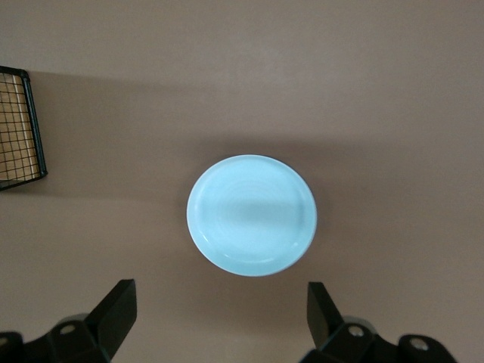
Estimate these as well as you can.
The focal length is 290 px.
Please work out how wide the plate at x=252, y=218 is. Measure in cm. I'd put it at 18.6 centimetres.
